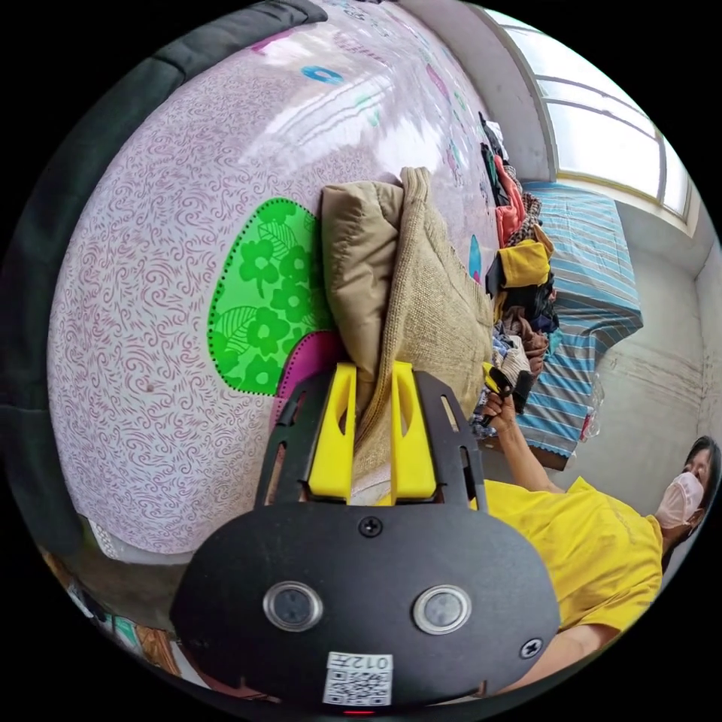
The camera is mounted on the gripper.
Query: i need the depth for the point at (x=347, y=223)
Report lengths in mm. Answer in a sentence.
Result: The point at (x=347, y=223) lies at roughly 113 mm from the camera.
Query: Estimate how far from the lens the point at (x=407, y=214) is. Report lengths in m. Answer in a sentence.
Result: Measured from the camera, the point at (x=407, y=214) is 0.139 m away.
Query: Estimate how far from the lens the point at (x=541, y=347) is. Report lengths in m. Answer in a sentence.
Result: The camera is separated from the point at (x=541, y=347) by 0.906 m.
